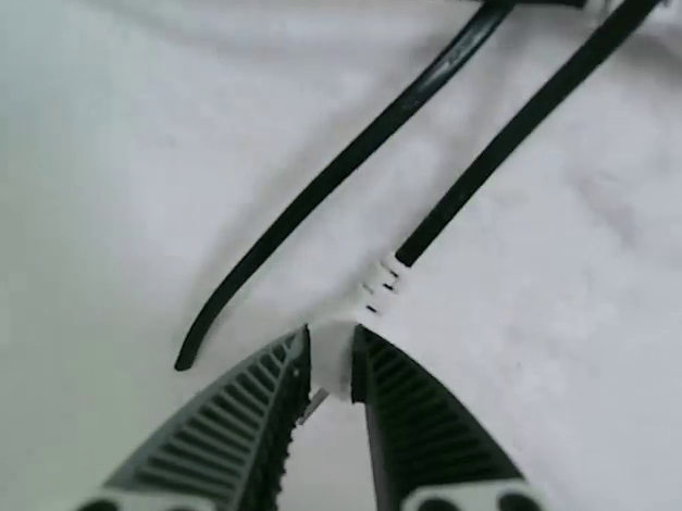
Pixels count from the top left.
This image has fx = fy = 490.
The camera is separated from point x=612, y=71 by 10 centimeters.
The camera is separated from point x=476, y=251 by 13 centimeters.
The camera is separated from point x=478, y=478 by 8 centimeters.
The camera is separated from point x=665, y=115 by 10 centimeters.
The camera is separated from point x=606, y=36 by 9 centimeters.
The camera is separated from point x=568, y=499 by 15 centimeters.
